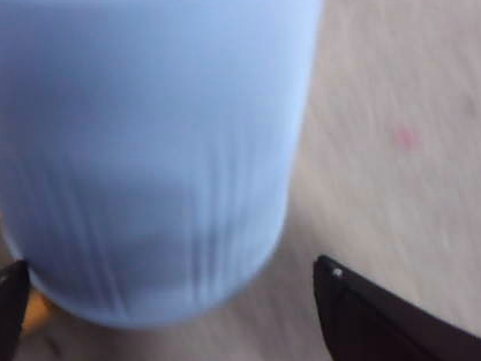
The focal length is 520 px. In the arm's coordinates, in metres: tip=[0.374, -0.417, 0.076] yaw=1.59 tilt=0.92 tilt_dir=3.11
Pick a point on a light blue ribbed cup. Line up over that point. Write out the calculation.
Light blue ribbed cup: at (119, 39)
Where the gripper would land: (171, 275)
Gap right in the image: about -0.013 m
Gap up in the image: about 0.005 m
Image right, in the arm's axes = (cos(yaw), sin(yaw)) = (cos(1.59), sin(1.59)) = (-0.019, 1.000)
Image up, in the arm's axes = (-sin(yaw), cos(yaw)) = (-1.000, -0.019)
Move = gap right * image right + gap up * image up = -0.013 * (-0.019, 1.000) + 0.005 * (-1.000, -0.019) = (-0.005, -0.013) m
Goal = tip + move = (0.374, -0.417) + (-0.005, -0.013) = (0.369, -0.430) m
Length of the move = sqrt((-0.005)^2 + (-0.013)^2) = 0.014 m
Lined up before the move (within 0.02 m)? 0.014 < 0.02, so yes
